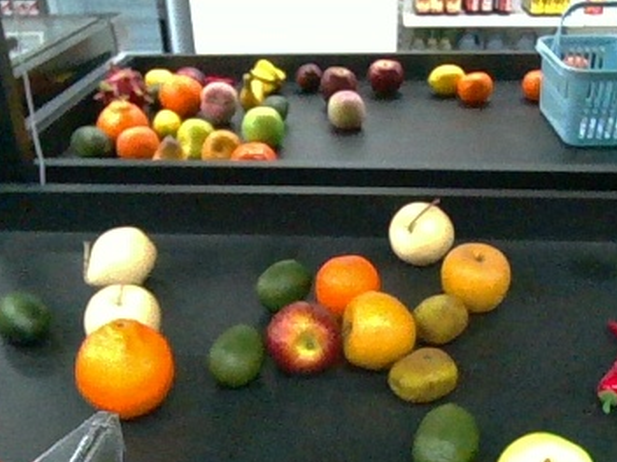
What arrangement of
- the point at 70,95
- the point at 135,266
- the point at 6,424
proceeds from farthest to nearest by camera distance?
the point at 70,95, the point at 135,266, the point at 6,424

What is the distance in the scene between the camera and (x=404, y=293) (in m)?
0.95

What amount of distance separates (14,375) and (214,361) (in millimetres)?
232

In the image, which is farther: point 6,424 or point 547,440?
point 6,424

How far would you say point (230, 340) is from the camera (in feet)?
2.50

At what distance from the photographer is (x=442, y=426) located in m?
0.62

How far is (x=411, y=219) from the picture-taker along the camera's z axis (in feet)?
3.29

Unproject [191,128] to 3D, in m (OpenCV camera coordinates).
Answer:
(-0.230, -0.201, 1.418)

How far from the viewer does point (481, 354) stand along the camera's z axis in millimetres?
799

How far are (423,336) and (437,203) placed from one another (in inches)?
12.70

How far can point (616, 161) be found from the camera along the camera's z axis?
55.42 inches

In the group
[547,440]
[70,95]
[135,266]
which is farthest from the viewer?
[70,95]

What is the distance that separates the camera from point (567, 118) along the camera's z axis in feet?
4.81

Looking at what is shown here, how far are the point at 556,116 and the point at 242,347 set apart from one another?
3.534 ft

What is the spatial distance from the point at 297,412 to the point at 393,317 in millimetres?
148

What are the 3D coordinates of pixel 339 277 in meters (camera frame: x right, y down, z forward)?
(0.038, 0.057, 0.853)

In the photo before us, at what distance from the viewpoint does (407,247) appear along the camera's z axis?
993 mm

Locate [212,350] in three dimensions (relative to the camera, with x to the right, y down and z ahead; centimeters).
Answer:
(-10.4, 13.2, 76.0)

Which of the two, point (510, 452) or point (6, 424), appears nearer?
point (510, 452)

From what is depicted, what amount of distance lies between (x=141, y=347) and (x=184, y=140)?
2.484ft

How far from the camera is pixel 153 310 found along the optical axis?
0.81m

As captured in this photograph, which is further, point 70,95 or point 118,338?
point 70,95

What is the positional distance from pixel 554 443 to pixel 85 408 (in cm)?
47.4
